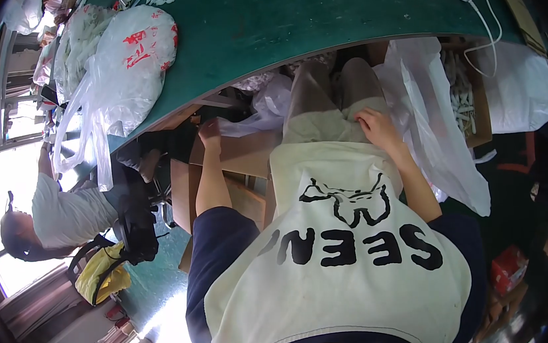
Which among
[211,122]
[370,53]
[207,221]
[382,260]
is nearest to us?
[382,260]

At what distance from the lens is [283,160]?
19.71 inches

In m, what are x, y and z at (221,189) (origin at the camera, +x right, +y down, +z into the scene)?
(-0.109, 0.037, 0.412)

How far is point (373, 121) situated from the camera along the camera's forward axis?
15.25 inches

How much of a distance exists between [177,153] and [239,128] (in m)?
0.89

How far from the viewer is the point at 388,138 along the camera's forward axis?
0.37 meters

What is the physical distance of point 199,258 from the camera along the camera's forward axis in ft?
0.81

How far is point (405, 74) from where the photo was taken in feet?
0.97

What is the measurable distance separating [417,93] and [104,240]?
1.48 metres

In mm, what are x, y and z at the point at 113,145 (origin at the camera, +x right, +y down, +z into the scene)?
(-394, -67, 385)

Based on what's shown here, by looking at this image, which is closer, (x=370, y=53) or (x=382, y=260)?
(x=382, y=260)

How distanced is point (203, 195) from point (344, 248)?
0.30 m

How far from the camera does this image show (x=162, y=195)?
1.20 m

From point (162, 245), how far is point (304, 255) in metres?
1.81

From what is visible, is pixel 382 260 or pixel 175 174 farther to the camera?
pixel 175 174

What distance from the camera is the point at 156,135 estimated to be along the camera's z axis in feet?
4.23

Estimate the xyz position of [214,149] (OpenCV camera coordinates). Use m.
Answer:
(-0.155, -0.059, 0.518)

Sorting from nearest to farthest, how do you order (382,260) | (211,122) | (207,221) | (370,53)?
1. (382,260)
2. (207,221)
3. (211,122)
4. (370,53)

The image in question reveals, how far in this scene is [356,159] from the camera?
1.499ft

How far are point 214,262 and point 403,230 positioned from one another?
0.740 feet

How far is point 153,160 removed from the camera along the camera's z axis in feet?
4.03

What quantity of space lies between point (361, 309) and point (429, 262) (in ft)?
0.29
